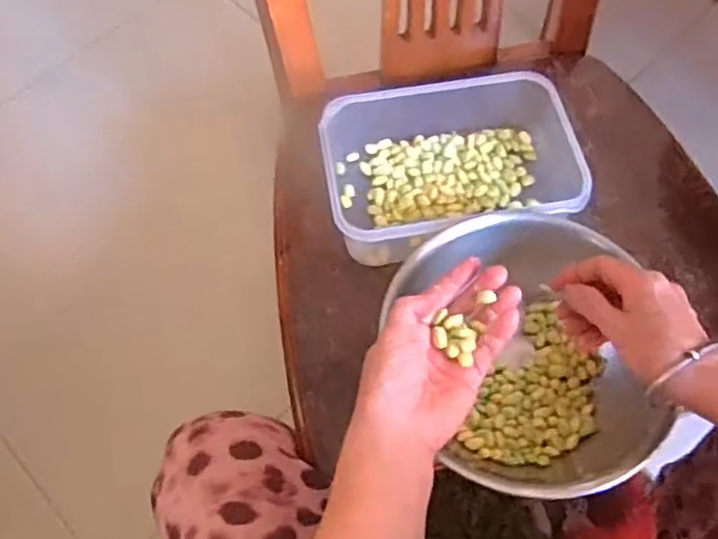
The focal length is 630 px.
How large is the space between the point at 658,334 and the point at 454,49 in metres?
0.396

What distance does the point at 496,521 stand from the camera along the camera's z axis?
73.4 centimetres

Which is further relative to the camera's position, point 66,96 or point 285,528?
point 66,96

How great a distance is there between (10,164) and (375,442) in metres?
1.316

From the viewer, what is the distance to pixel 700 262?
1.909 feet

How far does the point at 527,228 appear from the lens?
0.499m

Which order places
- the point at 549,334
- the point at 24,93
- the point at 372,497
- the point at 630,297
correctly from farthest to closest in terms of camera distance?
1. the point at 24,93
2. the point at 549,334
3. the point at 630,297
4. the point at 372,497

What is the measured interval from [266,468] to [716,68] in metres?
1.468

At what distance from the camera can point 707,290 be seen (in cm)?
55.8

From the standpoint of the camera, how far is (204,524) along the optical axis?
0.429 metres

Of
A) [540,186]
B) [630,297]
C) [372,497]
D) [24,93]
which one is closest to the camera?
[372,497]

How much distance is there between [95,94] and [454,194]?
3.890ft

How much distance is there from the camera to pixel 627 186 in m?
0.623

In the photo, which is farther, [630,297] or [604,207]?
[604,207]

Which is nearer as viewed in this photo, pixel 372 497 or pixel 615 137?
pixel 372 497

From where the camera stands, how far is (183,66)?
1547 mm

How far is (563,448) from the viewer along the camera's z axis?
1.559 ft

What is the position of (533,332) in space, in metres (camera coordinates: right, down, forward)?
(0.147, 0.053, 0.532)

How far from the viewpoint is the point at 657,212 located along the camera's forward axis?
0.609m

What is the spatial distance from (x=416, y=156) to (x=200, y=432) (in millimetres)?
316

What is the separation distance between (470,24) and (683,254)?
0.308m

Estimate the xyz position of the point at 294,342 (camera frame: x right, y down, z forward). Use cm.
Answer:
(-5.5, 6.3, 54.4)

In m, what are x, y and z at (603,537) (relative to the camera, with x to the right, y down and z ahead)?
(0.256, 0.280, 0.663)
